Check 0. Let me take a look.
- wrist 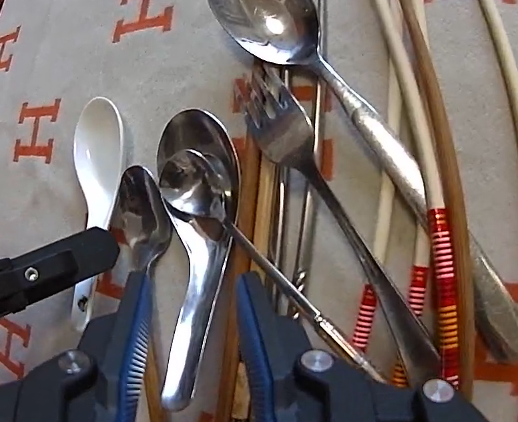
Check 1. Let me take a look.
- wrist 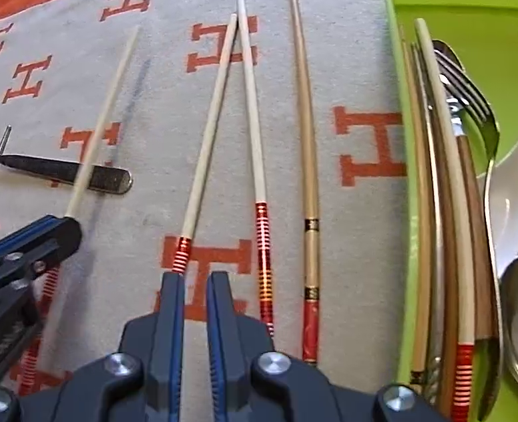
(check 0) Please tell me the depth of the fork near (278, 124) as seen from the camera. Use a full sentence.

The range from the camera to the fork near (278, 124) is 14.9 centimeters.

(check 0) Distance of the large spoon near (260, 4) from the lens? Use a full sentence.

The distance between the lens and the large spoon near (260, 4) is 15.9 centimeters.

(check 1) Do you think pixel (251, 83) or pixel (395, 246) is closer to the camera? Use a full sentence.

Between pixel (251, 83) and pixel (395, 246), the one more in the foreground is pixel (395, 246).

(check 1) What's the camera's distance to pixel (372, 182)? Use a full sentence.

From where the picture was taken, pixel (372, 182) is about 18.7 centimeters away.

